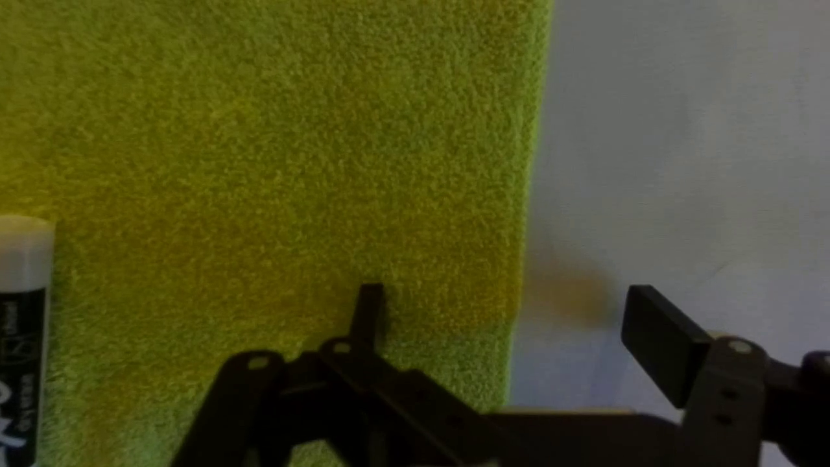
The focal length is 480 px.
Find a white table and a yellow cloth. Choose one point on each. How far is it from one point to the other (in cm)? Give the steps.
White table: pixel (661, 142), depth ≈ 15.1 cm
Yellow cloth: pixel (292, 149), depth ≈ 14.6 cm
Offset in the image plane ≈ 11.6 cm
Depth offset = 15.1 - 14.6 = 0.5 cm
Distance = sqrt(offset in the image plane^2 + depth offset^2) = sqrt(11.6^2 + 0.5^2) = 11.6 cm
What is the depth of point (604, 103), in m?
0.15
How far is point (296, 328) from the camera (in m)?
0.16
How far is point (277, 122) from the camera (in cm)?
14.3
